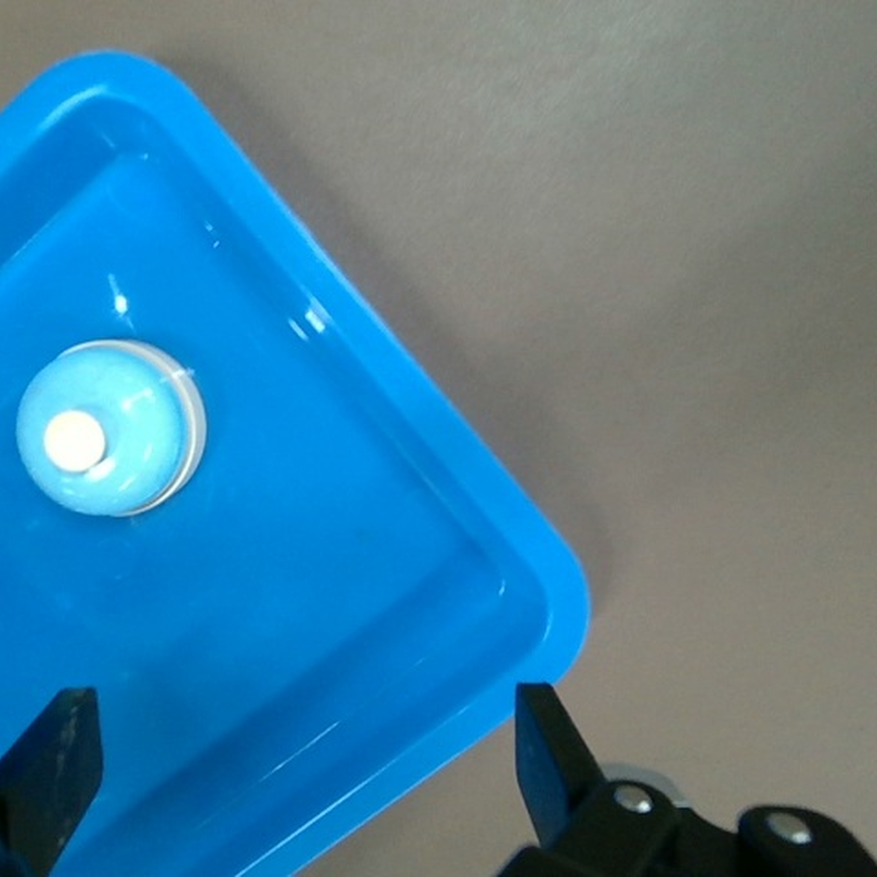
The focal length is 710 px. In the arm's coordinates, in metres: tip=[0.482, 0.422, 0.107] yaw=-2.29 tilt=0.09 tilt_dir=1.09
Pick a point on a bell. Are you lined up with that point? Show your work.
Bell: pixel (106, 432)
Going straight down, the gripper lands at: (346, 559)
Offset right in the picture ~ -0.074 m
Offset up in the picture ~ 0.055 m
Picture right, in the arm's axes = (cos(yaw), sin(yaw)) = (cos(-2.29), sin(-2.29)) = (-0.659, -0.752)
Picture up, in the arm's axes = (-sin(yaw), cos(yaw)) = (0.752, -0.659)
Move = offset right * picture right + offset up * picture up = -0.074 * (-0.659, -0.752) + 0.055 * (0.752, -0.659) = (0.090, 0.019) m
Goal = tip + move = (0.482, 0.422) + (0.090, 0.019) = (0.572, 0.441) m
Length of the move = sqrt(0.090**2 + 0.019**2) = 0.092 m
Lined up (within 0.02 m)? 0.092 >= 0.02, so no
